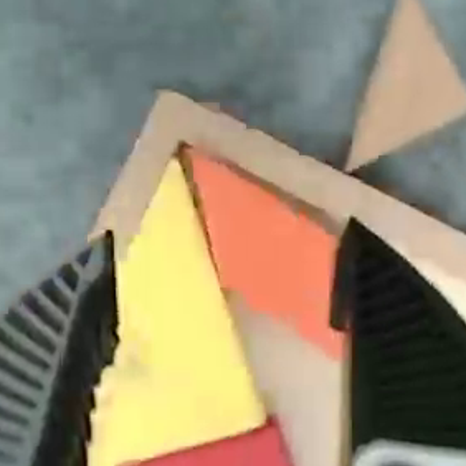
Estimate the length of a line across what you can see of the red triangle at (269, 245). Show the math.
Physical span: about 2.3 cm
Edges: (239, 291), (294, 208)
Apparent span = sqrt((294 - 239)^2 + (291 - 208)^2) = 100 px
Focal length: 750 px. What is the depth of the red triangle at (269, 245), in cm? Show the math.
Distance = focal length * physical span / apparent span = 750 * 2.3 / 100 = 17.2 cm
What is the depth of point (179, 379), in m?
0.178
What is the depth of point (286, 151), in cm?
17.5
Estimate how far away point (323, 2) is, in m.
0.182
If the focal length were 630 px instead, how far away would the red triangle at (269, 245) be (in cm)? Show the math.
Distance = focal length * physical span / apparent span = 630 * 2.3 / 100 = 14.5 cm
